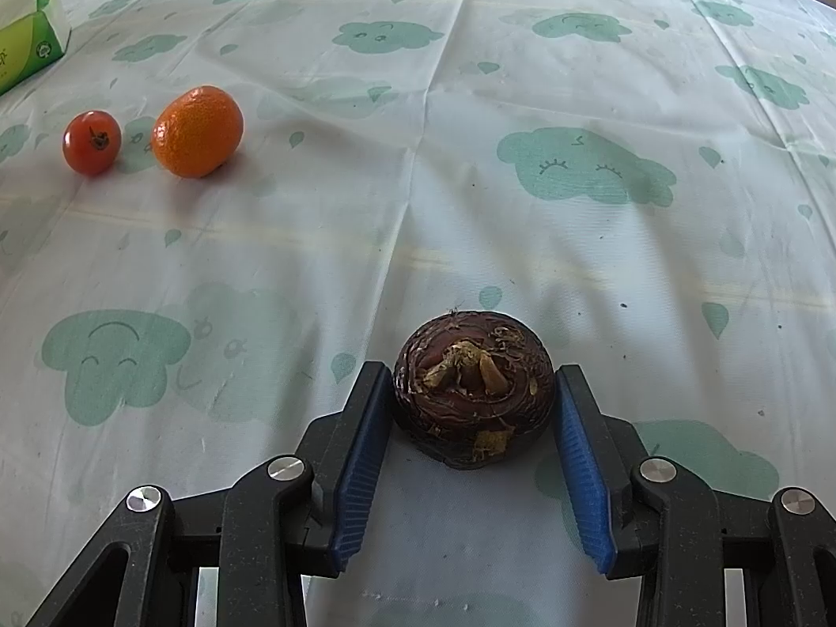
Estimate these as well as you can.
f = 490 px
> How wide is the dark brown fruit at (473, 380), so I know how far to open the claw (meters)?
approx. 0.037 meters
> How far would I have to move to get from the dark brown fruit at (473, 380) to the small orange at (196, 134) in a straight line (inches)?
approx. 5.6 inches
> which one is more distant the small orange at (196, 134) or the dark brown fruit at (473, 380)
the small orange
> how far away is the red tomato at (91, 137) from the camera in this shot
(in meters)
approx. 0.171 meters
